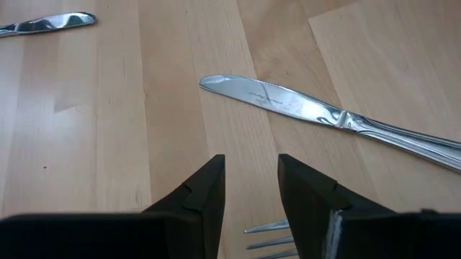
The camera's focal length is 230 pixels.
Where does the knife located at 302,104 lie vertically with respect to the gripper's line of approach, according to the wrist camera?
up by 17 mm
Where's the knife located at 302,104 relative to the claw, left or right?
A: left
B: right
B: right
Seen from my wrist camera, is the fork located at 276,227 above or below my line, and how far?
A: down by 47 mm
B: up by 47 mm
A: down by 47 mm
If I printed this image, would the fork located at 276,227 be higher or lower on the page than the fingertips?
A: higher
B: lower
B: lower
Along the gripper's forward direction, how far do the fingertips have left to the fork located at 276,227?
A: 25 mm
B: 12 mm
B: 12 mm
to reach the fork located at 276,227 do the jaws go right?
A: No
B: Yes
B: Yes
